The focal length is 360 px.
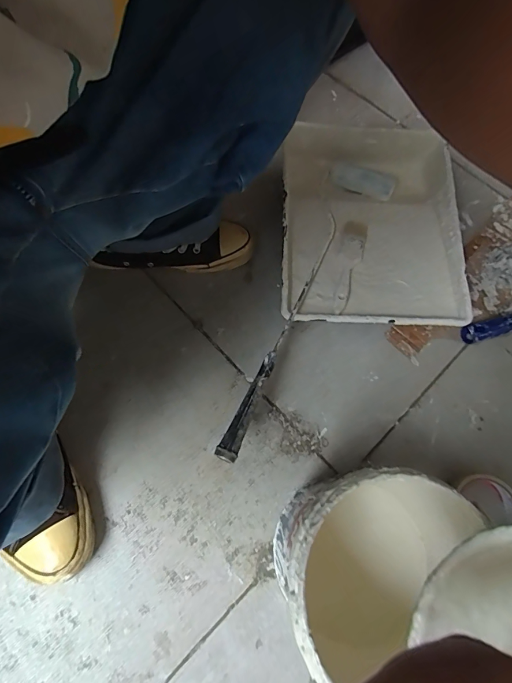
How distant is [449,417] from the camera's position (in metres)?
0.518

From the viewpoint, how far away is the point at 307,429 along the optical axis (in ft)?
1.658

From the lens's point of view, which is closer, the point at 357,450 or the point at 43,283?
the point at 43,283

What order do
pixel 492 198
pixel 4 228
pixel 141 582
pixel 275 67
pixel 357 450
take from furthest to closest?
pixel 492 198 → pixel 357 450 → pixel 141 582 → pixel 275 67 → pixel 4 228

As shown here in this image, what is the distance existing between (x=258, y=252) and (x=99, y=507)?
0.443 metres

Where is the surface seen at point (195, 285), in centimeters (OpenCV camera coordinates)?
(-10.0, -9.2, 58.8)

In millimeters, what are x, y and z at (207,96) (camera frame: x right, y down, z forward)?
(-35, -176, 259)

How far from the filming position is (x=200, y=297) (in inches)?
22.79

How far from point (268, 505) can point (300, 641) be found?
0.653 feet

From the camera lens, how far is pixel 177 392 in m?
0.514

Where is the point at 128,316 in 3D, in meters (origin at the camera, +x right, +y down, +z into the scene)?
(-0.201, -0.040, 0.567)

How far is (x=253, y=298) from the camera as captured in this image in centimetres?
58.8

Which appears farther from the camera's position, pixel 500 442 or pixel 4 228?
pixel 500 442

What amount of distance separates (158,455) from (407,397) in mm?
363

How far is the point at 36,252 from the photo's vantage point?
0.264 metres

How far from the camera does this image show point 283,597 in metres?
0.429

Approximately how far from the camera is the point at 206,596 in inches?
16.83

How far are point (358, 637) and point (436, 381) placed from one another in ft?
1.111

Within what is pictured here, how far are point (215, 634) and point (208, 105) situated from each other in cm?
53.4

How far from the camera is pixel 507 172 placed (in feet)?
0.655

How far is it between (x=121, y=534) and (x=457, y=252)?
2.038 feet

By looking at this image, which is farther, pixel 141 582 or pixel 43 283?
pixel 141 582

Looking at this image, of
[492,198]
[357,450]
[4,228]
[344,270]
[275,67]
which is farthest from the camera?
[492,198]
